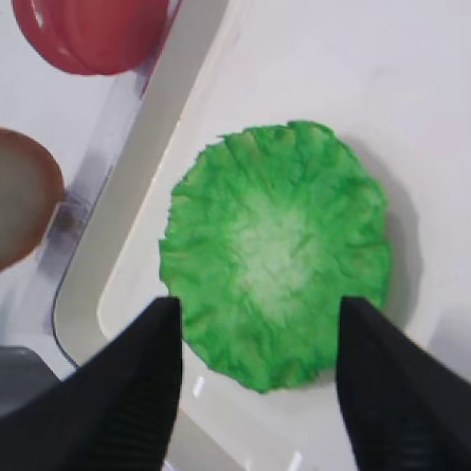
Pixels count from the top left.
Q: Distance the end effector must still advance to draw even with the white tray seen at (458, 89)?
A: Ignoring sideways offset, the white tray seen at (458, 89) is ahead of the fingertips along the gripper's axis by 113 millimetres.
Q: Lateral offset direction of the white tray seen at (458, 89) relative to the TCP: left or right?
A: To center on the white tray seen at (458, 89), the arm must translate right.
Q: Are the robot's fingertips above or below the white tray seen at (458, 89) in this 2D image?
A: In the 2D image, the robot's fingertips are below the white tray seen at (458, 89).
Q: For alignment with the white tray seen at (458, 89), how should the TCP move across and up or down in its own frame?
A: The sideways and vertical offset from the gripper's axis to the white tray seen at (458, 89) is 82 millimetres to the right and 41 millimetres up.
